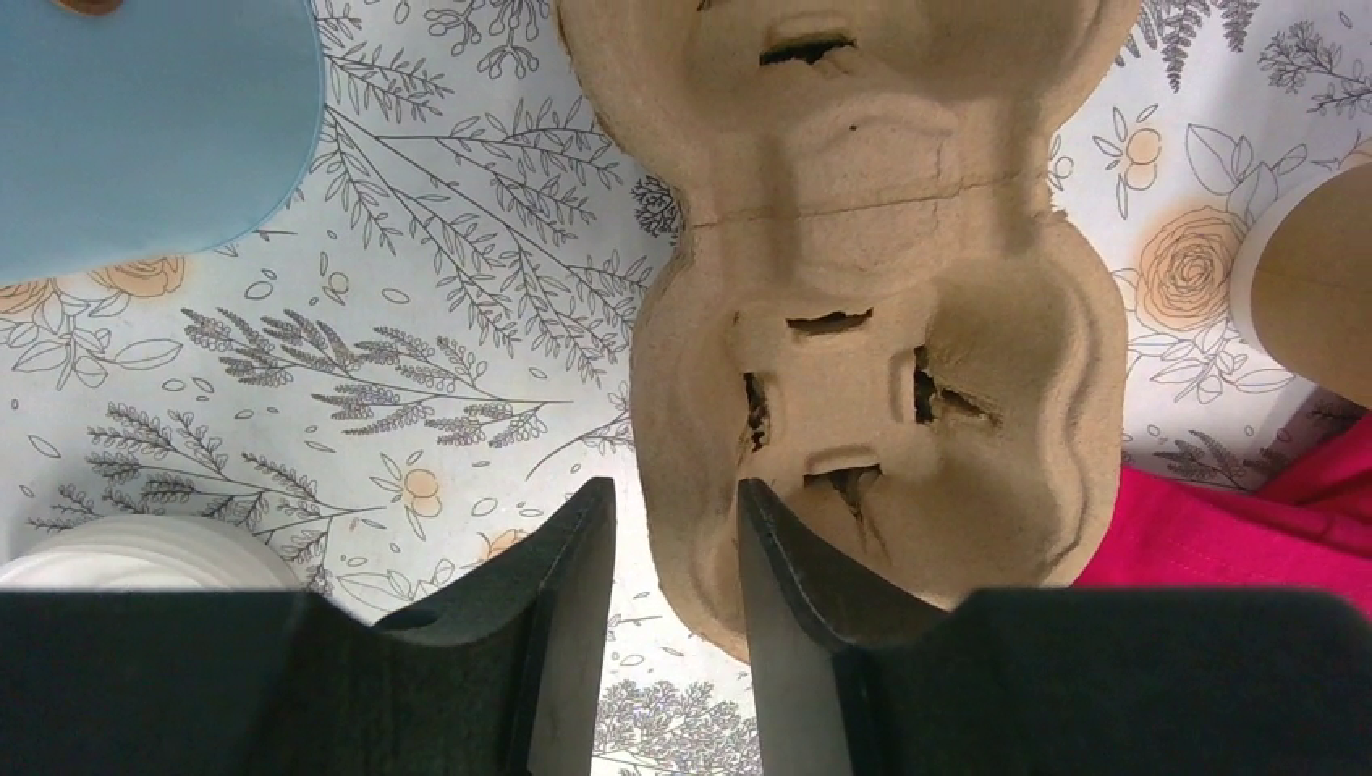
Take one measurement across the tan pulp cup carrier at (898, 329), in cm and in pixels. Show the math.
Physical span ≈ 10.2 cm
Endpoints: (636, 329), (1123, 329)
Span in the image = 1123 - 636 = 487 px
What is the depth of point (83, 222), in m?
0.131
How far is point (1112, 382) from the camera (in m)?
0.148
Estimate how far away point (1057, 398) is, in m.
0.149
